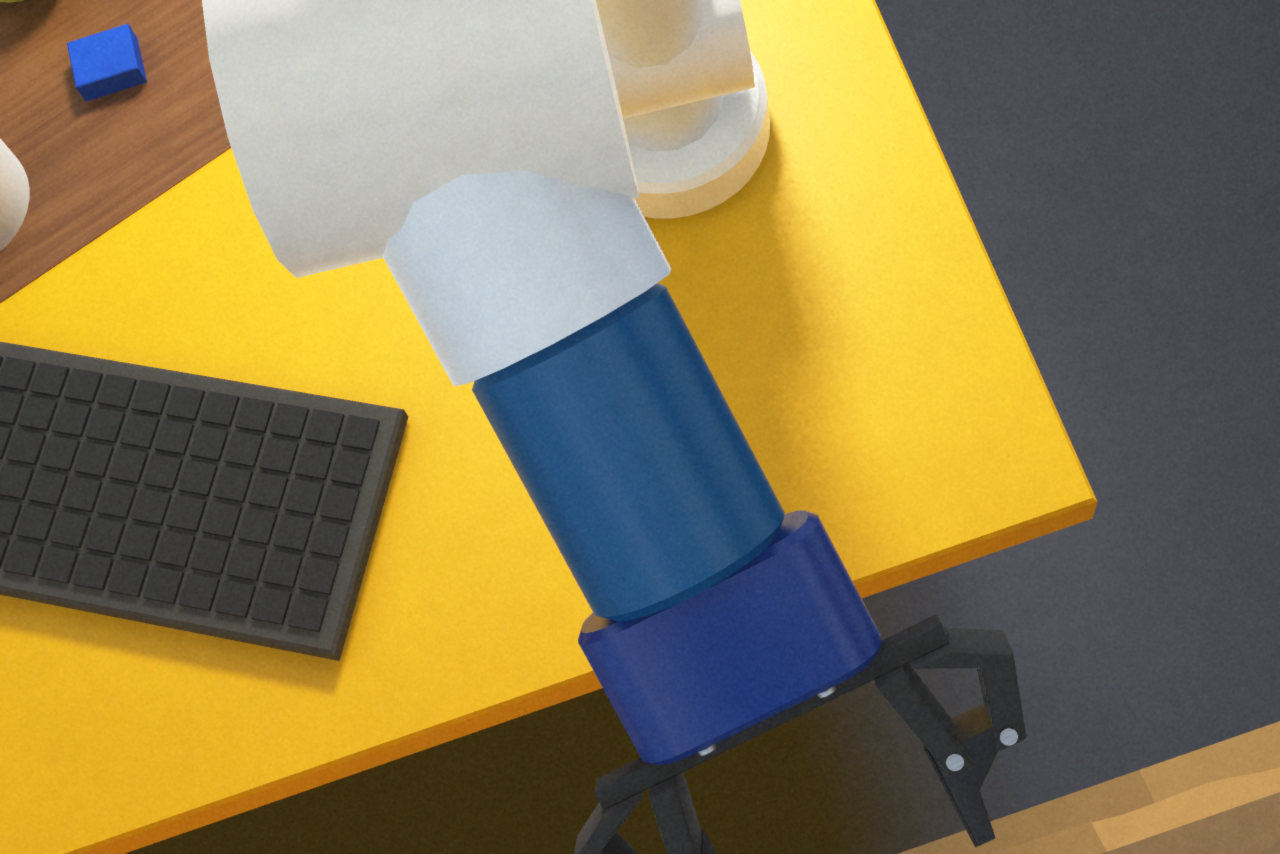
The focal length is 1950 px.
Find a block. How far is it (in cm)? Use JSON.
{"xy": [106, 62], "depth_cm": 107.8}
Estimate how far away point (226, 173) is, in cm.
106.1
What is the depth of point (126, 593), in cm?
95.8
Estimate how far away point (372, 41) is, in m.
0.44
